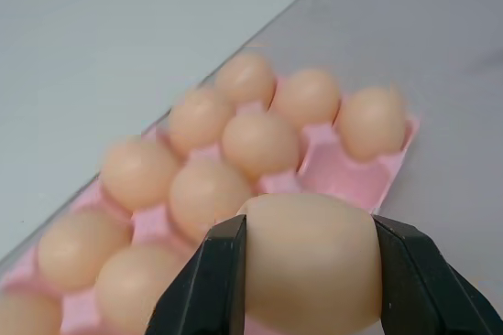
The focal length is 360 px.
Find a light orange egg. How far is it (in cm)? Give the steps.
Pixel: (68, 262)
Opposite edges: (47, 282), (108, 214)
Size in the image = sqrt((108 - 47)^2 + (282 - 214)^2) = 91 px
True size: about 3.9 cm
Distance from the camera = focal length * true size / size in the image = 360 * 3.9 / 91 = 15.4 cm
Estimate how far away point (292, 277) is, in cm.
8.8
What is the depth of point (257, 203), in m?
0.102
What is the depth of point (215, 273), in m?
0.069
